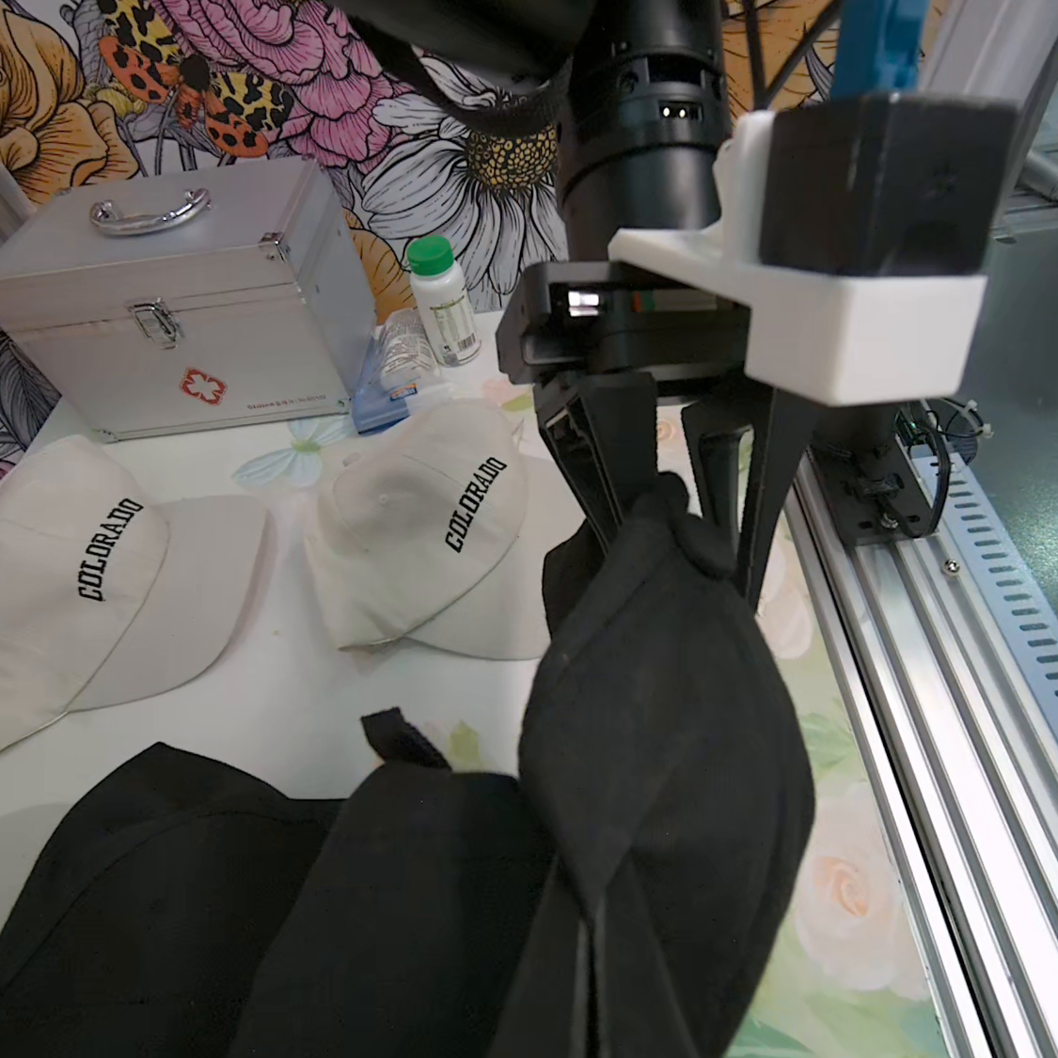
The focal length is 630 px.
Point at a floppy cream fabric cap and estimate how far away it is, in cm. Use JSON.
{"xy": [432, 535], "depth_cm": 46.5}
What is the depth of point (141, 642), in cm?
46.6
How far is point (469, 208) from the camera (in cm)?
67.9
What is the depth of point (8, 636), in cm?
44.3
